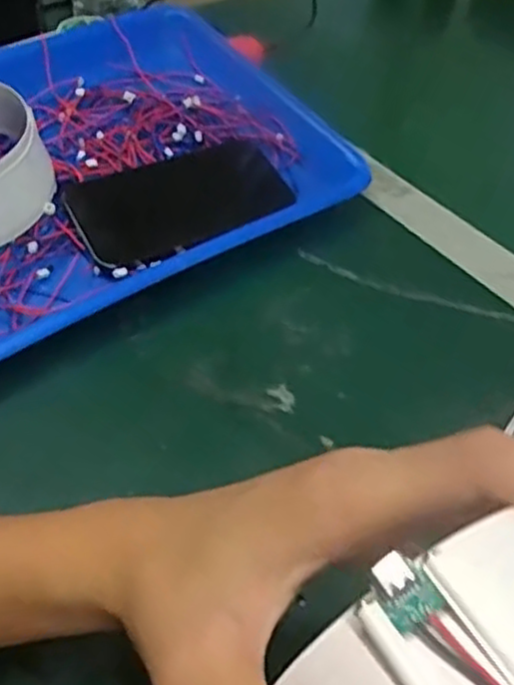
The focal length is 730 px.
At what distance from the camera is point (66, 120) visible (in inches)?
19.85

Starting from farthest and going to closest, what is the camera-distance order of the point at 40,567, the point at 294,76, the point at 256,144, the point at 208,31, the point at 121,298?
the point at 294,76 > the point at 208,31 > the point at 256,144 > the point at 121,298 > the point at 40,567

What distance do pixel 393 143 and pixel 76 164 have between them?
2.397 ft

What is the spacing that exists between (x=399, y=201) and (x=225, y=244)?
0.462 feet

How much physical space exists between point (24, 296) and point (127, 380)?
0.082m

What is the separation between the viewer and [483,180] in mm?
1123

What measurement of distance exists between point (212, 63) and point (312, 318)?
0.252m

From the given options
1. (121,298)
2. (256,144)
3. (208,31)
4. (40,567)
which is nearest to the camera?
(40,567)

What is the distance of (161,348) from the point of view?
0.405 m

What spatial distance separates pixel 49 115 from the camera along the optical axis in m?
0.501

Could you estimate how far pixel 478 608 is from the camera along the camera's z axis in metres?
0.160

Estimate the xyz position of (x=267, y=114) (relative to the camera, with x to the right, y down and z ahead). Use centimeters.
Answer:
(0.9, -17.1, 53.6)

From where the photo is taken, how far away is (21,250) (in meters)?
0.432

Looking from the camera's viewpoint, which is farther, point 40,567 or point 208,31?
point 208,31

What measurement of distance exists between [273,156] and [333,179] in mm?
50

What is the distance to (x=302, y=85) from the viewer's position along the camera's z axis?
1.038 metres

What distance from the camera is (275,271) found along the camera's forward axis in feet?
1.466

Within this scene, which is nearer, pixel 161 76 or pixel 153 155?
pixel 153 155

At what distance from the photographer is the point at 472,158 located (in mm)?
1109

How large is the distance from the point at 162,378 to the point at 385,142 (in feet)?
2.660

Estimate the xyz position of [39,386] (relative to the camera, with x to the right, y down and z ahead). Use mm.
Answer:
(-115, 23, 381)

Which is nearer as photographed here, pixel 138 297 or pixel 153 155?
pixel 138 297

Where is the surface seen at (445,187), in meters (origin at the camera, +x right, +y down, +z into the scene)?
(0.292, -0.241, 1.142)
